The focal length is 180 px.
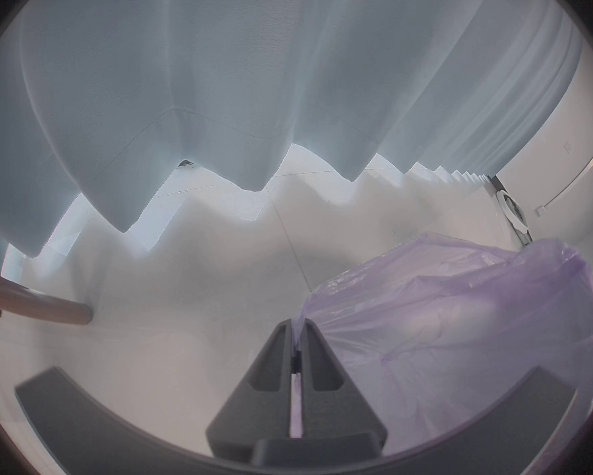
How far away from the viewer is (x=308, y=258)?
0.279 m

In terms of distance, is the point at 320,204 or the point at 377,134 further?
the point at 320,204

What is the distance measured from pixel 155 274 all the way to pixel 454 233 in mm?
705

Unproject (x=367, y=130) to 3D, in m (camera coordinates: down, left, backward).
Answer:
(-0.172, -0.116, -0.244)

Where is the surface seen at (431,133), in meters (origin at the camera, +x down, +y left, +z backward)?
(-0.250, -0.329, -0.320)

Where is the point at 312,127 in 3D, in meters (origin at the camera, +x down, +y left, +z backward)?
(-0.189, -0.029, -0.269)

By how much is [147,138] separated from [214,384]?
281 mm

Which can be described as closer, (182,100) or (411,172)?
(182,100)

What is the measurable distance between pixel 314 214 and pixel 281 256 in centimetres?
11.8

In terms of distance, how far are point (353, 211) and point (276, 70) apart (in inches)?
11.78

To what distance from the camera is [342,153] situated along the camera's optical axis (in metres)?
0.291

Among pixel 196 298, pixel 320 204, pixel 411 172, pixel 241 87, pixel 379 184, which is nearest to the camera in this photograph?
pixel 241 87

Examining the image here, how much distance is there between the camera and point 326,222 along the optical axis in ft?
1.077

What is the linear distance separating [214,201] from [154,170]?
10.2 cm

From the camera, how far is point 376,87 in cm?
18.8

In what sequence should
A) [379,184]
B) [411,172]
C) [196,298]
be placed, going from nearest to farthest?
[196,298] < [379,184] < [411,172]

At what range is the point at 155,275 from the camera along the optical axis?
184mm

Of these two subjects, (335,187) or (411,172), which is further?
(411,172)

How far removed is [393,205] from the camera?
411 mm

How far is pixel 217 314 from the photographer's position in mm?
192

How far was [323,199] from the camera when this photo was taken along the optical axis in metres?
0.353

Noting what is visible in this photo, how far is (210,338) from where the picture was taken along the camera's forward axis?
0.176m

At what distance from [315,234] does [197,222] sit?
7.60 inches
